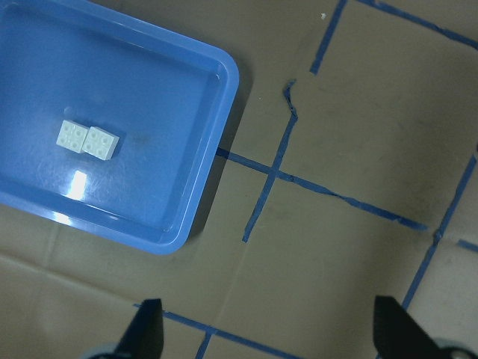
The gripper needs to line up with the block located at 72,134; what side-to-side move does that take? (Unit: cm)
Left by 22.2 centimetres
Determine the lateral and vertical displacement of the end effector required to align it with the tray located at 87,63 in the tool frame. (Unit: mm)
Left by 207 millimetres, up by 172 millimetres
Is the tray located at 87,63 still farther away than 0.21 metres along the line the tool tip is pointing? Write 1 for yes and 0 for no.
1
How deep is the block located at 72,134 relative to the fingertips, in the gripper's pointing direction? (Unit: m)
Roughly 0.282 metres
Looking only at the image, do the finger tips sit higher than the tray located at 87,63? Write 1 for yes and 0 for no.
0
